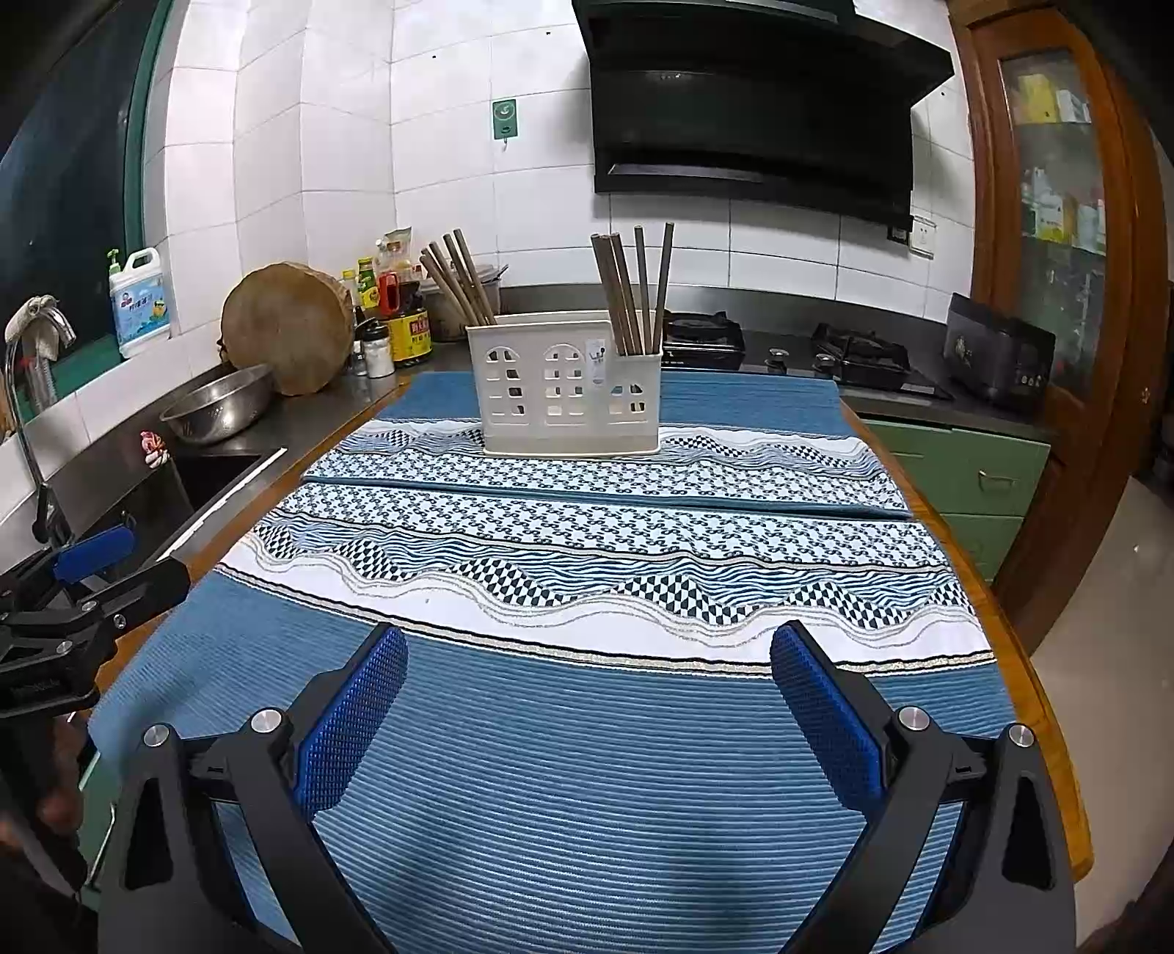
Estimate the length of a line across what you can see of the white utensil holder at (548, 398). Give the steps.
True size ≈ 18.7 cm
Opposite edges: (476, 387), (660, 381)
Size in the image = √((660 − 476)² + (387 − 381)²) = 184 px
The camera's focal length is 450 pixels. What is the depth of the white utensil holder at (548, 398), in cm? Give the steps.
Distance from the camera = focal length × true size ÷ size in the image = 450 × 18.7 ÷ 184 = 45.7 cm
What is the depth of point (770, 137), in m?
0.80
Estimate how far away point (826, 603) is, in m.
0.28
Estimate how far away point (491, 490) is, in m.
0.43
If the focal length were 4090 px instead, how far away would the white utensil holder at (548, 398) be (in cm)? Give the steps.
Distance from the camera = focal length × true size ÷ size in the image = 4090 × 18.7 ÷ 184 = 415.7 cm
